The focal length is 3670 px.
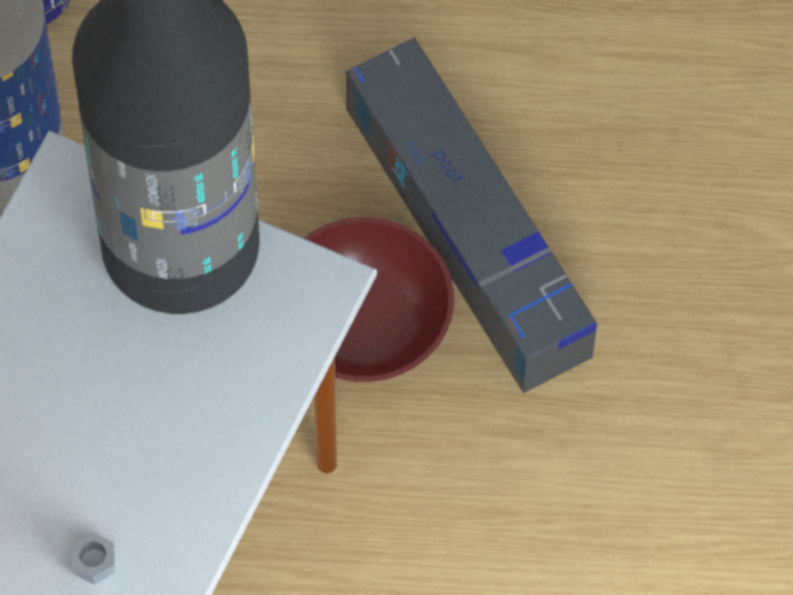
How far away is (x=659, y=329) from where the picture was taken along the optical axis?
6.454 feet

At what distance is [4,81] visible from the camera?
1.864 meters

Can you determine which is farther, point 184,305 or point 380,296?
point 380,296

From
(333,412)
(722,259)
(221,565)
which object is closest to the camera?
(221,565)

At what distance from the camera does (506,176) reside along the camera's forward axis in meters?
2.005

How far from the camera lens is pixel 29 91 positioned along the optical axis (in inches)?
74.46

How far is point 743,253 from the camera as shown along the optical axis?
78.21 inches

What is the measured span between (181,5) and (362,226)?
1.475 feet

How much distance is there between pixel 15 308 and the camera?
1.738 meters

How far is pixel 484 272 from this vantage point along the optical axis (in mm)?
1930

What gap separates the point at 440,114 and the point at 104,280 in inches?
11.44

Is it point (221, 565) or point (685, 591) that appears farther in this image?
point (685, 591)

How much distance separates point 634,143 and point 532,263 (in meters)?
0.121

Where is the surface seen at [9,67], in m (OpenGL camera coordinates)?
(-0.196, 0.116, -1.856)

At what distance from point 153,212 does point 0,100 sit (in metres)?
0.265

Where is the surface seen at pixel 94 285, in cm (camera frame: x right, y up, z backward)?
(-14.3, 0.6, -174.4)

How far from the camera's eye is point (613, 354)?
1.961 meters
